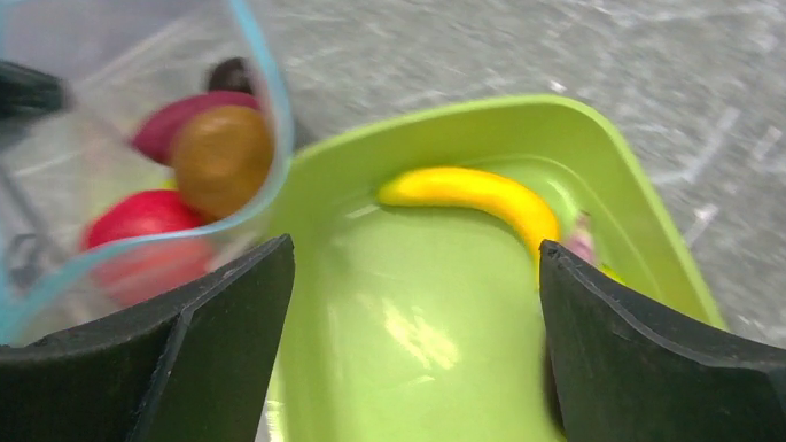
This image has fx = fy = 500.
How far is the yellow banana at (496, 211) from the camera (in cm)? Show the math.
Actual span ≈ 13.6 cm
Endpoints: (403, 173), (559, 237)
Span in the image = √((559 − 403)² + (237 − 173)²) = 169 px
Depth = focal length × actual span ÷ span in the image = 500 × 13.6 ÷ 169 = 40.2 cm
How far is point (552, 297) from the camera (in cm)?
12.9
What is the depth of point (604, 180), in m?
0.396
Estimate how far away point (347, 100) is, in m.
0.488
